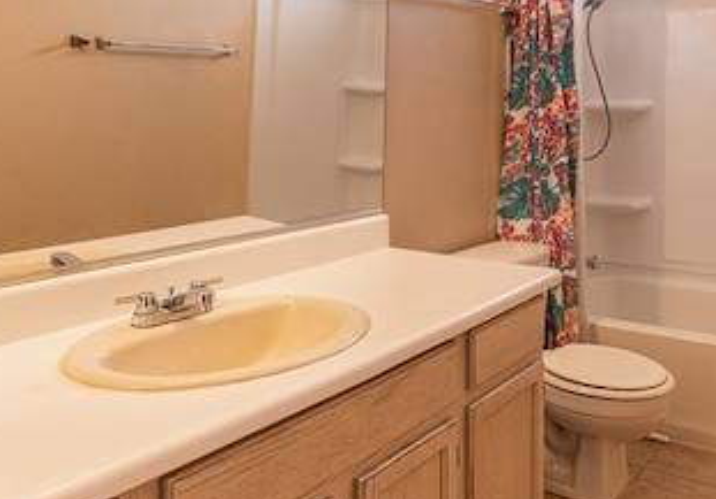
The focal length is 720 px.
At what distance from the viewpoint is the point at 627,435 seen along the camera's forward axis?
2.19m

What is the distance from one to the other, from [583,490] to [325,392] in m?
1.51

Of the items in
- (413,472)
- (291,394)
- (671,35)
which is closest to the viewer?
(291,394)

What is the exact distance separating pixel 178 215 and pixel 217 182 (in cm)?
13

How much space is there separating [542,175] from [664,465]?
1100 millimetres

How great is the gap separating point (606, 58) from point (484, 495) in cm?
238

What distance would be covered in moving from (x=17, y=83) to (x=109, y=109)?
0.60ft

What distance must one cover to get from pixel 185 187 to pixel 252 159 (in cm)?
20

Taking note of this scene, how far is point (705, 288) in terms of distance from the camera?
3.16 m

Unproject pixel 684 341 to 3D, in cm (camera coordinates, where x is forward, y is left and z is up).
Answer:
(260, -120, -33)

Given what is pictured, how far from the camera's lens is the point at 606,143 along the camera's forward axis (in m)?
3.33

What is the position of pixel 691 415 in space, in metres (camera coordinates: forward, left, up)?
(2.64, -1.23, -0.60)

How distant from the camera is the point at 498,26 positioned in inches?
105

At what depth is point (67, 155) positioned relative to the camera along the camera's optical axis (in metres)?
1.42

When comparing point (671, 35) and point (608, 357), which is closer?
point (608, 357)

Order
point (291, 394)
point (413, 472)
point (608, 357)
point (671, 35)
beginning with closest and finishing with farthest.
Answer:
point (291, 394), point (413, 472), point (608, 357), point (671, 35)

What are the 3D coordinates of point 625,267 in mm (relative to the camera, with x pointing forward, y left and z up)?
(3392, -1283, -83)

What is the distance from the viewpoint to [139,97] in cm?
151

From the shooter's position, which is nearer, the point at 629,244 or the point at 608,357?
the point at 608,357

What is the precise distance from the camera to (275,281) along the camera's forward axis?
5.78ft

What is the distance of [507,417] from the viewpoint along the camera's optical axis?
1.70 m

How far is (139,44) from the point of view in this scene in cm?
149

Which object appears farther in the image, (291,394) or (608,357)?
(608,357)
